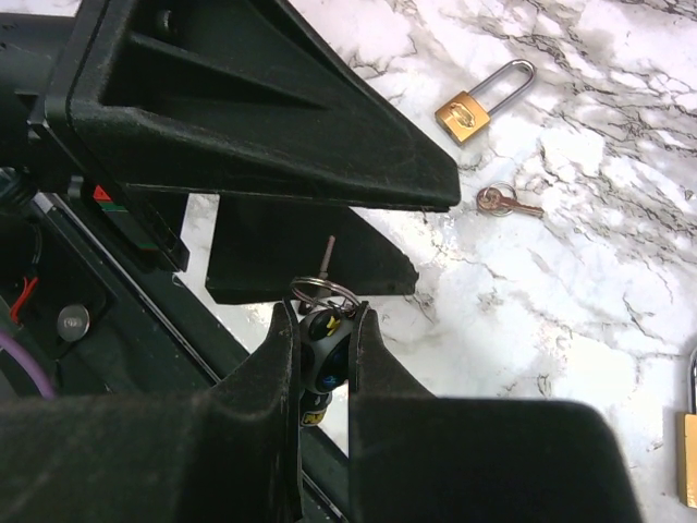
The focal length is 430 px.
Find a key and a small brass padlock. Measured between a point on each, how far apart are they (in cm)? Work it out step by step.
Key: pixel (492, 202), depth ≈ 28.8 cm
Small brass padlock: pixel (461, 117), depth ≈ 29.5 cm
Difference in the image plane ≈ 6.3 cm
Depth difference = 29.5 − 28.8 = 0.7 cm
Total distance = √(difference in the image plane² + depth difference²) = √(6.3² + 0.7²) = 6.3 cm
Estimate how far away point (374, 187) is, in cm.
9.6
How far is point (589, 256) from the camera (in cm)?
27.4
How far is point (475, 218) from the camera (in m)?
0.293
